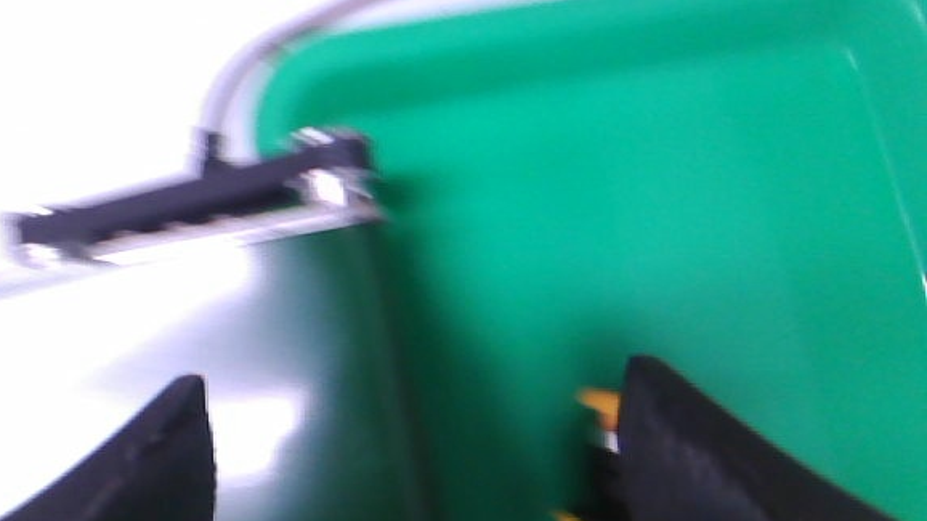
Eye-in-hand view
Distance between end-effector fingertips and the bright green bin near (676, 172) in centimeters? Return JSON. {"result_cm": 21.6}
